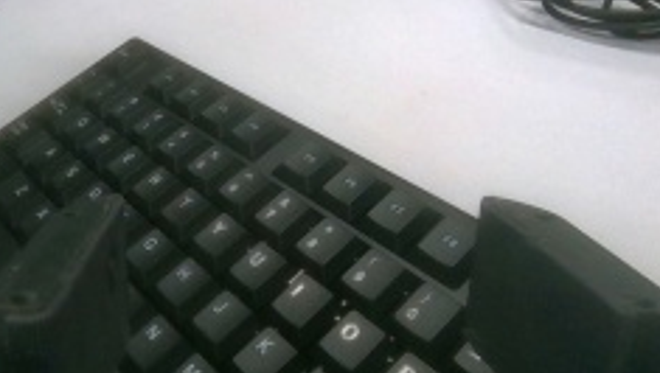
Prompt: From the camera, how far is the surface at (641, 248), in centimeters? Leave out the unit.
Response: 19.8

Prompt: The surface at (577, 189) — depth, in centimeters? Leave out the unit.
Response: 21.7

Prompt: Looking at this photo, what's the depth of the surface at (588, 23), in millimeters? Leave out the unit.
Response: 270

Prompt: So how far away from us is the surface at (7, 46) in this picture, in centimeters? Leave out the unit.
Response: 34.0

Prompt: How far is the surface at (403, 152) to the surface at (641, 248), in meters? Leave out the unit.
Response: 0.084

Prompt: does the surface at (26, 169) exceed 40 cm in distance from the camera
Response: no

